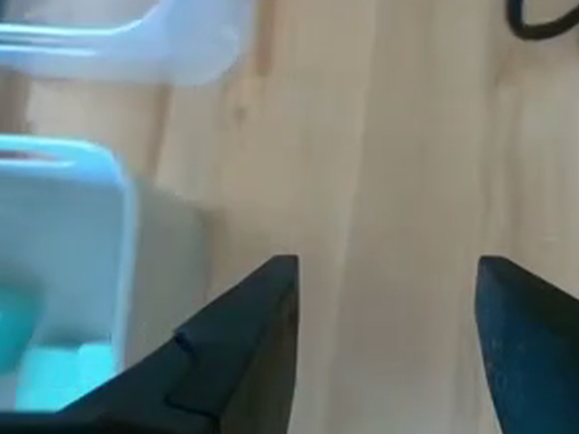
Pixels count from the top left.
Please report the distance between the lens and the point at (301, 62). Roughly 26.6 centimeters.
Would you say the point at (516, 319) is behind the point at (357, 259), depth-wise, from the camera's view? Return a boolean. False
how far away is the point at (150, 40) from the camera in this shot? Roughly 25.7 centimeters.
